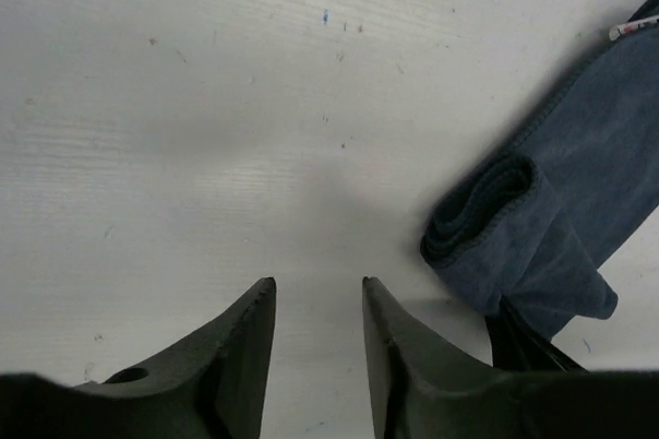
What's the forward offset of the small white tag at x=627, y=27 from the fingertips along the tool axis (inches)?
Depth-wise, along the approach, the small white tag at x=627, y=27 lies in front of the fingers by 7 inches.
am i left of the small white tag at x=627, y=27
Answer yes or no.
Yes
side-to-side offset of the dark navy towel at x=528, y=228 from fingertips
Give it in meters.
The arm's lateral step to align the jaws with the dark navy towel at x=528, y=228 is 0.12 meters to the right.
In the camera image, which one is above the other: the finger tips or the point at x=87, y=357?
The finger tips appear above the point at x=87, y=357 in the camera image.
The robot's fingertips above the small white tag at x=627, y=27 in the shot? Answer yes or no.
No.
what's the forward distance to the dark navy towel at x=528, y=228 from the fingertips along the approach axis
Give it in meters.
To be level with the dark navy towel at x=528, y=228, the gripper must still advance 0.08 meters.
